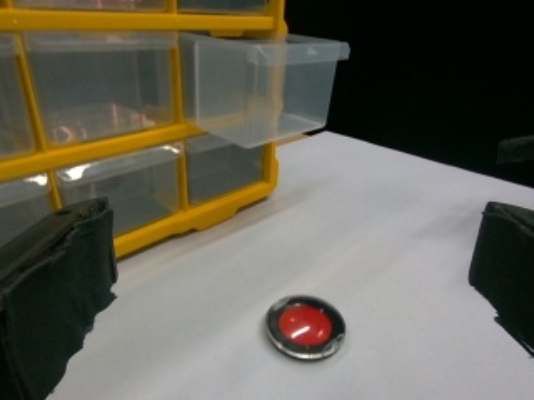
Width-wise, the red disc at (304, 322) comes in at 0.040 m.
